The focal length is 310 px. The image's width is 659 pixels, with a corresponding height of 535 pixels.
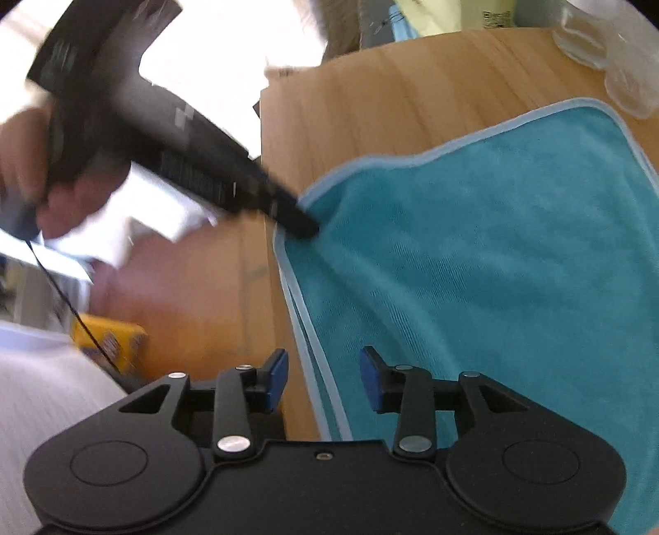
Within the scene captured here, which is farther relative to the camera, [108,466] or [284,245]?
[284,245]

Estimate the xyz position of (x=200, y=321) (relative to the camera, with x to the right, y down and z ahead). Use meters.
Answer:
(-0.546, 0.154, 1.241)

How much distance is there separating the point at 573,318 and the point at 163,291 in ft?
5.144

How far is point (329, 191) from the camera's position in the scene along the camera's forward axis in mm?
209

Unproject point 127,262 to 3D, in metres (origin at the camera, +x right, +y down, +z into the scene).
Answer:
(-1.218, -0.141, 1.584)

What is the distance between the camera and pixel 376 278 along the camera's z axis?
0.193 metres

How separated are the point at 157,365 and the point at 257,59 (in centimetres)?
134.2

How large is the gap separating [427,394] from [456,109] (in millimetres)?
231

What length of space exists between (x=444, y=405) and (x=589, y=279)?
0.143 m

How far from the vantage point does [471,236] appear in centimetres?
17.5

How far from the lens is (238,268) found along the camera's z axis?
123.1 cm

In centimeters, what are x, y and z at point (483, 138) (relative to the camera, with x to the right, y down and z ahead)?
(11.6, -11.0, 18.9)

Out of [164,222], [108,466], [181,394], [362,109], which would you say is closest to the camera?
[108,466]

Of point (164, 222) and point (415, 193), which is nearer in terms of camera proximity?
point (415, 193)

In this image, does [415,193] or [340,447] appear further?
[415,193]

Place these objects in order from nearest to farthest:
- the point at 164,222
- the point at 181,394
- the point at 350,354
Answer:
1. the point at 181,394
2. the point at 350,354
3. the point at 164,222

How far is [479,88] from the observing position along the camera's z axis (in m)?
0.202

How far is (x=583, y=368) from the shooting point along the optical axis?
5.14 inches

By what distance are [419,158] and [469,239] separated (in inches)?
2.98

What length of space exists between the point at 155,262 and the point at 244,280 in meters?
0.651

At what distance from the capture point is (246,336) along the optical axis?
114.1 cm

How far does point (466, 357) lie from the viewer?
16.6 centimetres

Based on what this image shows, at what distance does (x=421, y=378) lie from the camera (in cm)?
8.7
